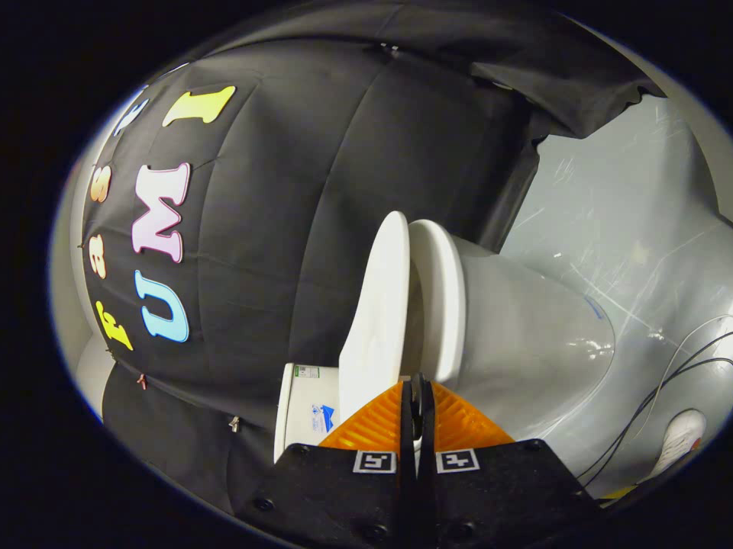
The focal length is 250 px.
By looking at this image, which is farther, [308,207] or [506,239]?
[506,239]

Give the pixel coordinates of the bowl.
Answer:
(533, 335)

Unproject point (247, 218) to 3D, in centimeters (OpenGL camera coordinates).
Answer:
(-40.4, 20.8, -72.9)

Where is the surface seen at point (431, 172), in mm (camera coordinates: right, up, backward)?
(216, 426, -797)

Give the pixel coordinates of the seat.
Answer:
[439,296]

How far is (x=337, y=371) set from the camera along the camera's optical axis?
0.643 metres

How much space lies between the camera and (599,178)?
0.467m

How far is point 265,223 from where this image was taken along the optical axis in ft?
2.471

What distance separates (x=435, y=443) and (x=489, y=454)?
0.024 meters

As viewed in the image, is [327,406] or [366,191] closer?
[327,406]

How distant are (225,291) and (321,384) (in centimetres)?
50.9

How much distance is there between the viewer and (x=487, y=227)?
0.947 metres

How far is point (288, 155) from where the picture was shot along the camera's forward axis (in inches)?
26.89

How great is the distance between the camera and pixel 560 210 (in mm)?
662

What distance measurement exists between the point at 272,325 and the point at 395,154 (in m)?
0.836

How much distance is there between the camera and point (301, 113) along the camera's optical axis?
615 mm

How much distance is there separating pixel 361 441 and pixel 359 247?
0.795 meters

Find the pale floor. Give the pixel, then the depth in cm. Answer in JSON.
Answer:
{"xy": [609, 229], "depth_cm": 42.8}

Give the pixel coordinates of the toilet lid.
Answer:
(379, 305)

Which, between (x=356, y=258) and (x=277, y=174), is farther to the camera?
(x=356, y=258)

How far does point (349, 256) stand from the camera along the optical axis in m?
0.857
